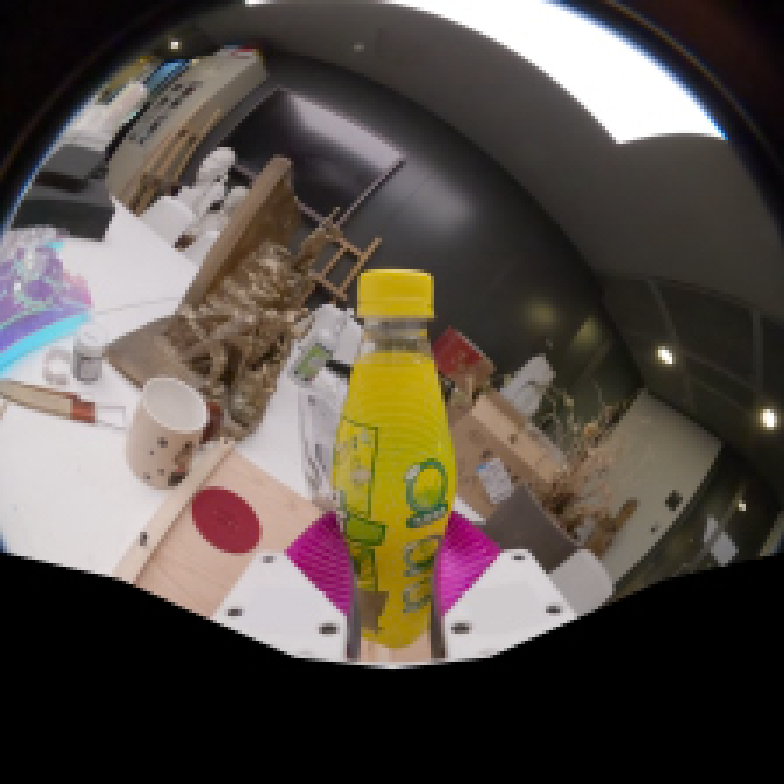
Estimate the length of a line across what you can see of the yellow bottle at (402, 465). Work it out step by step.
Actual span ≈ 4.6 cm
Edge pixels: (334, 465), (453, 465)
Span in pixels = 453 - 334 = 119 px
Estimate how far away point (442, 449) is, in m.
0.113
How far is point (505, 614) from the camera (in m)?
0.066
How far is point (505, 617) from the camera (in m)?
0.064
